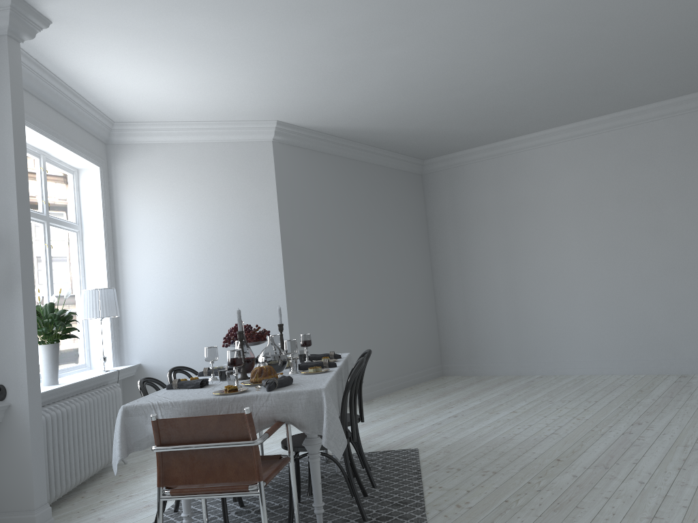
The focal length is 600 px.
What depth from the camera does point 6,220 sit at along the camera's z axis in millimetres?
3783

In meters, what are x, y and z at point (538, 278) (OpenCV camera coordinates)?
(2.65, 0.23, 8.46)

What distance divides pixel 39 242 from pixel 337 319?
3.44m

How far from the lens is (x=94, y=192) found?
615 centimetres

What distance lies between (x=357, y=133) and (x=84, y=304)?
3822 mm

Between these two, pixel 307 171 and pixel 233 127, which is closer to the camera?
pixel 233 127

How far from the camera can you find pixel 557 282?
27.2 ft

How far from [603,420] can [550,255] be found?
11.1 feet

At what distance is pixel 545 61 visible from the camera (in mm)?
5725

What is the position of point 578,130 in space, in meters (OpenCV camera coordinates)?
(3.06, -1.75, 8.05)

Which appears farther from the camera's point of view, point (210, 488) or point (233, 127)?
point (233, 127)

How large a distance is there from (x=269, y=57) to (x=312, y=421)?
3258 mm

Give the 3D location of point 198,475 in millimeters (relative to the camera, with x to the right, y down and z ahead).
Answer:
(-678, 963, 2716)

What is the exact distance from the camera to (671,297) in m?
7.47

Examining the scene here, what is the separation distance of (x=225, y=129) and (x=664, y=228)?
545 cm

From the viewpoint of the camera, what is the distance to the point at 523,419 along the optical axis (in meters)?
5.73

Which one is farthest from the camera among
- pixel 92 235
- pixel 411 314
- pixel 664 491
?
pixel 411 314

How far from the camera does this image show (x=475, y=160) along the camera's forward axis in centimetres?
899

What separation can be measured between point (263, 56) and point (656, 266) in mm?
5514

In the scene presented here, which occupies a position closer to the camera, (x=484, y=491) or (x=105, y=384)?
(x=484, y=491)

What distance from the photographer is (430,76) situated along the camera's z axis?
19.1 feet

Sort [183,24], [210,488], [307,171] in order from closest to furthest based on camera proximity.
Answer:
[210,488] < [183,24] < [307,171]

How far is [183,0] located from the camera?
4.00 m
